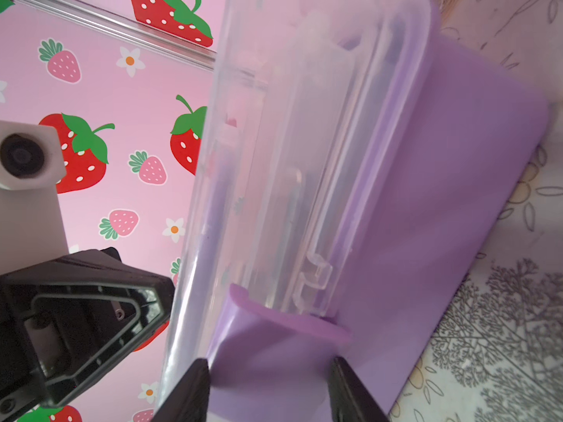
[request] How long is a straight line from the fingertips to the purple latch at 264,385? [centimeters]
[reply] 0.6 cm.
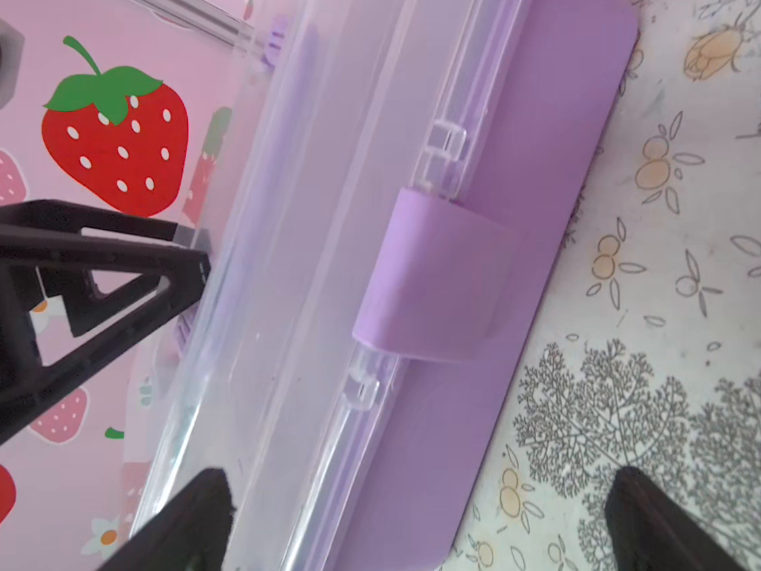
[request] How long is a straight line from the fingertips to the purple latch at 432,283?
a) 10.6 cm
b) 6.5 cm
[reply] b)
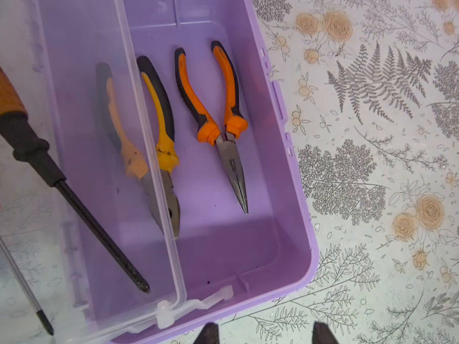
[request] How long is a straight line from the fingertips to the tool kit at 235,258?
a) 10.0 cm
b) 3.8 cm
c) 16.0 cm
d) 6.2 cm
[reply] c)
